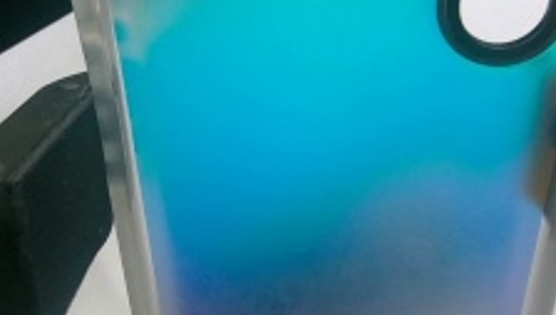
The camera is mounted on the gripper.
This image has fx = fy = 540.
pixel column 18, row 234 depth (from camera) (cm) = 6.5
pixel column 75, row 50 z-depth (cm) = 48.5
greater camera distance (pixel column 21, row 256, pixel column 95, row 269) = pixel column 95, row 269
